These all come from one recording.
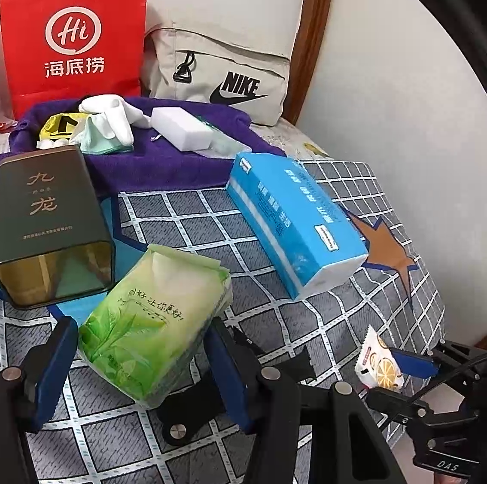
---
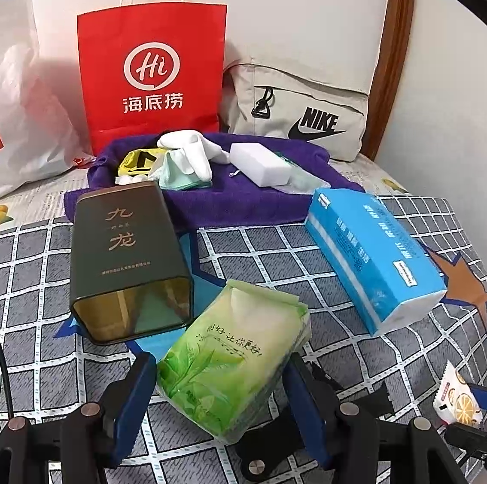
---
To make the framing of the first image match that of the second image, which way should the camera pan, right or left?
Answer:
Left
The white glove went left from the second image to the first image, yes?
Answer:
Yes
